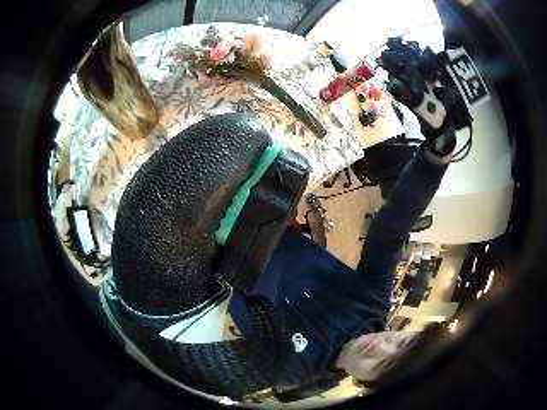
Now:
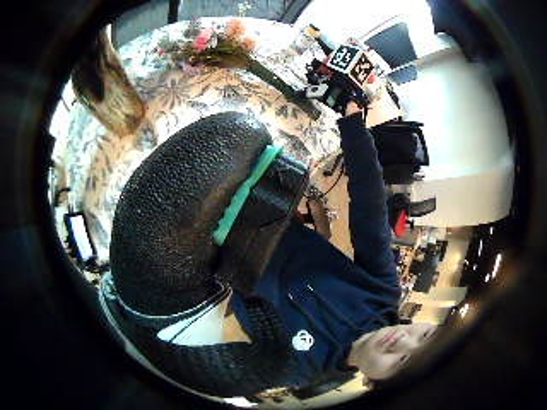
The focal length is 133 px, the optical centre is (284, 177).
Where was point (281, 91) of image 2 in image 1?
[291, 109]
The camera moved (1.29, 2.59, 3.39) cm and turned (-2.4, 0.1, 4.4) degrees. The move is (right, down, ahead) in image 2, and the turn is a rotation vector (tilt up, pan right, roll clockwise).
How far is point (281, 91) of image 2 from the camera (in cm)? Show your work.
Match in image 1: (291, 109)
Lens distortion: too large to triangulate
Estimated depth: about 37.0 cm
